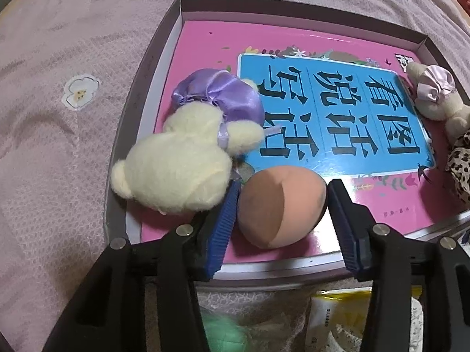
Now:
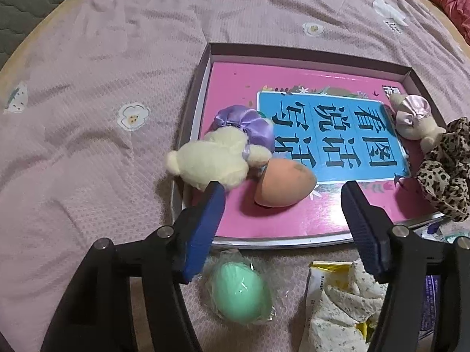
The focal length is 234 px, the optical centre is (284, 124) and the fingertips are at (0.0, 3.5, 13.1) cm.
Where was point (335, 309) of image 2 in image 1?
out of view
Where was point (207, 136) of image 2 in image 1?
[165, 124]
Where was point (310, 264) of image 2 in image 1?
[312, 294]
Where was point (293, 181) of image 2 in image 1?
[287, 184]
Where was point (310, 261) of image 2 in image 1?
[312, 291]
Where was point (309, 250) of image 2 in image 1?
[312, 277]
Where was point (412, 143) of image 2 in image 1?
[435, 124]
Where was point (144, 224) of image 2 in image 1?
[86, 238]
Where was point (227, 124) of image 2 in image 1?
[189, 99]
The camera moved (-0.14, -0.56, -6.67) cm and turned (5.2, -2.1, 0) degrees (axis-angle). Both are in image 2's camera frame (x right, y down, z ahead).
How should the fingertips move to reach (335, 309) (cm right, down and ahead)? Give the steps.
Same point in image 1: out of view, so can't triangulate
Depth by eye ≈ 12.4 cm
Right of the camera ≈ 3.6 cm
Down from the camera ≈ 13.0 cm
From the fingertips = (right, down, depth) - fingertips = (3.6, 13.0, 12.4) - (0.0, 3.5, 13.1) = (3.6, 9.5, -0.7) cm
Between the fingers? no
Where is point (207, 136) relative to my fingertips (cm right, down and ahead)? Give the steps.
Same point in image 1: (165, 124)
Lens distortion: too large to triangulate
Depth by eye ≈ 18.4 cm
Right of the camera ≈ -6.3 cm
Down from the camera ≈ 0.9 cm
From the fingertips = (right, down, depth) - fingertips = (-6.3, 0.9, 18.4) - (0.0, 3.5, 13.1) = (-6.3, -2.6, 5.3) cm
Between the fingers? no
